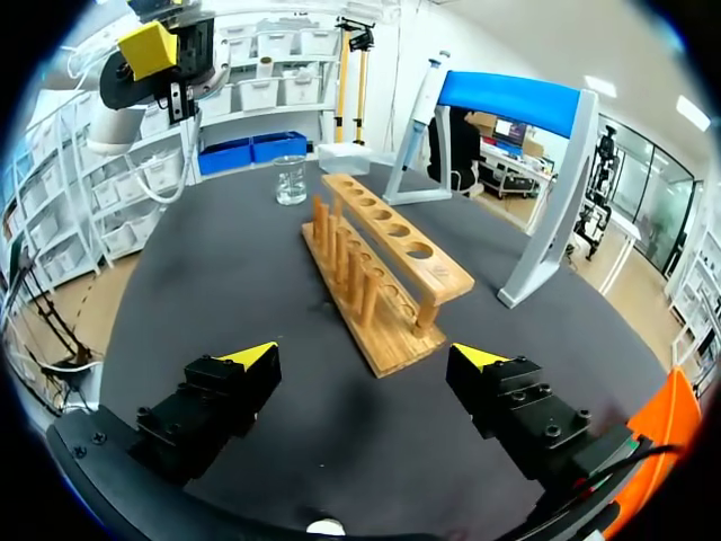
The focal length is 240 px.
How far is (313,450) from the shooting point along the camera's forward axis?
0.124 m

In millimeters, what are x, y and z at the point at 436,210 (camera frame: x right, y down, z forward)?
(137, -102, 435)

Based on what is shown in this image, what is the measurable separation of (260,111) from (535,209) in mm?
2115

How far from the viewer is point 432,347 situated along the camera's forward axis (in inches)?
7.29

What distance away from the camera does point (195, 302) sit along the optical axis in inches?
8.67

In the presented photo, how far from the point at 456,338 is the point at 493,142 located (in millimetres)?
2134

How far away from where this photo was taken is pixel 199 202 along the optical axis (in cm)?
44.3

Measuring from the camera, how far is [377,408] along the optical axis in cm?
15.5

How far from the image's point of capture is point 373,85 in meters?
1.985

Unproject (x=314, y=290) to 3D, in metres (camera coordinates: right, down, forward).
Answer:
(-0.054, 0.029, 0.252)

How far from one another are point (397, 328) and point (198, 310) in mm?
212

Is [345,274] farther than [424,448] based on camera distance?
Yes

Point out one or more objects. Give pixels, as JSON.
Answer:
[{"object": "clear glass beaker", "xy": [291, 178]}, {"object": "rack", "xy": [384, 271]}]

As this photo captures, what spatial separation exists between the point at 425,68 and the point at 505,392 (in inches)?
123.34

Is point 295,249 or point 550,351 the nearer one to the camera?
point 550,351

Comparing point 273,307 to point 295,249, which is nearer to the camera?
point 273,307

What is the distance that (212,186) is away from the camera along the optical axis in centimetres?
52.7

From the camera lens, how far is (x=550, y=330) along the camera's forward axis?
20.9 cm
